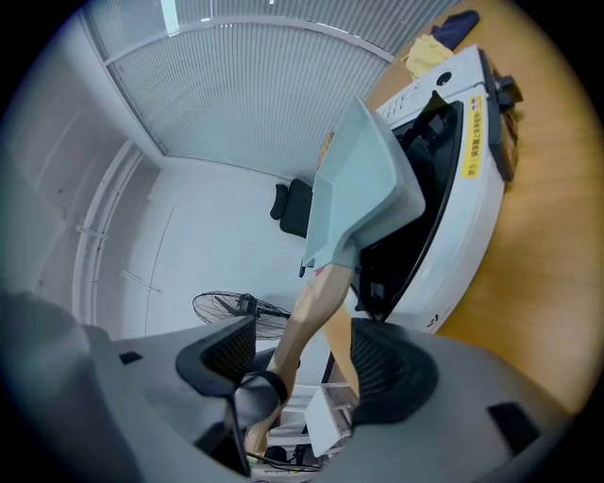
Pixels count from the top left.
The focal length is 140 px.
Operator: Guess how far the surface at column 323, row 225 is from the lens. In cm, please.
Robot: 21.1 centimeters
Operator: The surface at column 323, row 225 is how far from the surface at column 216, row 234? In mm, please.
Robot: 1275 millimeters
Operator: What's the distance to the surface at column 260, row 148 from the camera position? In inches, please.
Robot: 35.1 inches
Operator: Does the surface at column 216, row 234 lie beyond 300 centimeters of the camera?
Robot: nope
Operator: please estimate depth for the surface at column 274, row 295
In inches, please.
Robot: 48.9 inches
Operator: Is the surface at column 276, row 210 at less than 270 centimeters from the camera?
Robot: yep
